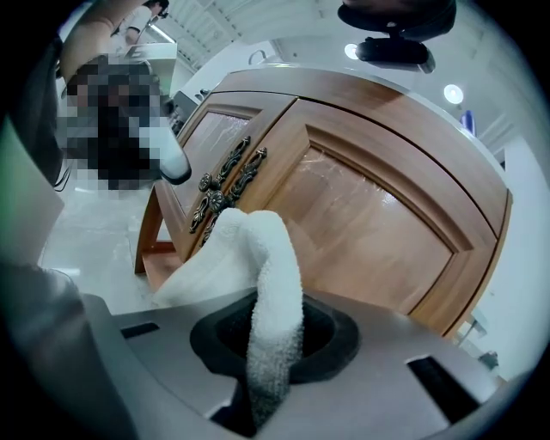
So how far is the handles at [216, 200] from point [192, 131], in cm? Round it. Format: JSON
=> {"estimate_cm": 24}
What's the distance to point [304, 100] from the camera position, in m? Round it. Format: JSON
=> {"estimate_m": 0.12}
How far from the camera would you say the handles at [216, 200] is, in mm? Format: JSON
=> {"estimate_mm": 138}
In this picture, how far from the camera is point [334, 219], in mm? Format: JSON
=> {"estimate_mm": 108}
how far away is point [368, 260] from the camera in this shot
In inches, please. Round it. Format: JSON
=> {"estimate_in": 4}
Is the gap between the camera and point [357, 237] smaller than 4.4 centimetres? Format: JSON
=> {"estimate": false}
